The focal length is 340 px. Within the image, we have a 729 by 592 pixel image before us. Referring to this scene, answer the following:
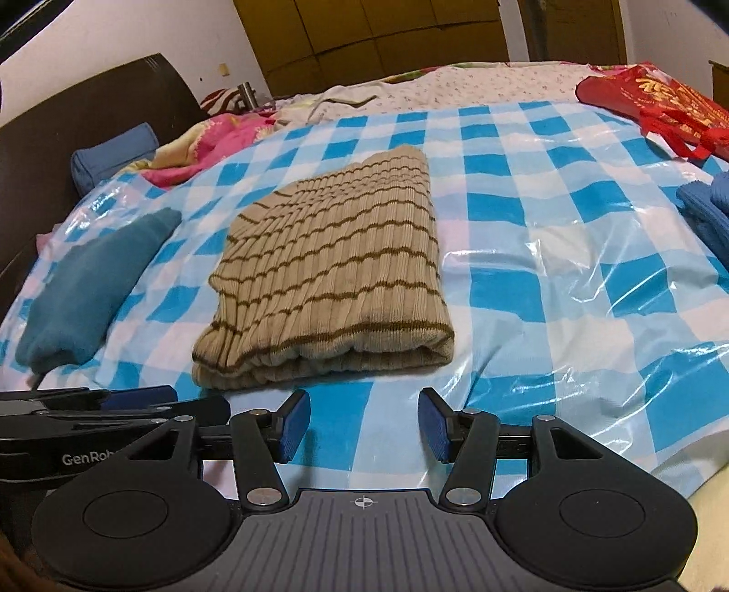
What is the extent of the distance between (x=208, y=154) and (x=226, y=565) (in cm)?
101.2

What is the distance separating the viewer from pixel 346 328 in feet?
0.606

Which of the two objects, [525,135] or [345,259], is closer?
[345,259]

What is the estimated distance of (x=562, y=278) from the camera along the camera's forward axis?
0.223 meters

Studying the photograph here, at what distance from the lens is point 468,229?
278 mm

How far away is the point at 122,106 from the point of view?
0.885 metres

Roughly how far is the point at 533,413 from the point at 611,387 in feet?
0.153

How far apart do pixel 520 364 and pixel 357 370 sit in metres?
0.093

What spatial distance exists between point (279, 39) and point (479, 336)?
2.496 meters

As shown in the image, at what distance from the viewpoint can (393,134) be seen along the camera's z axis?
49.1cm

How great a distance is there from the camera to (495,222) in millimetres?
279

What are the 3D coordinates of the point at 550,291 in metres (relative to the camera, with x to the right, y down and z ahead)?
(0.133, -0.016, 0.220)

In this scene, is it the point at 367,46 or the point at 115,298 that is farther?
the point at 367,46

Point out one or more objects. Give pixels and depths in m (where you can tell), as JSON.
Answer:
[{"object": "red bag", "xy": [661, 109]}, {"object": "dark headboard", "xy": [69, 137]}, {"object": "folded teal garment", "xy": [91, 292], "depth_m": 0.344}, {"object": "blue-and-white checked plastic sheet", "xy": [547, 296], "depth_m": 0.219}]

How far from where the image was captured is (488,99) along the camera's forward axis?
0.591 m

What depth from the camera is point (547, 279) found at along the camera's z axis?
22.9 centimetres

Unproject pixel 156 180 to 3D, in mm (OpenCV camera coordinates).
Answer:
(-554, -353, 732)

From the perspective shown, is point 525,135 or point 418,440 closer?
point 418,440
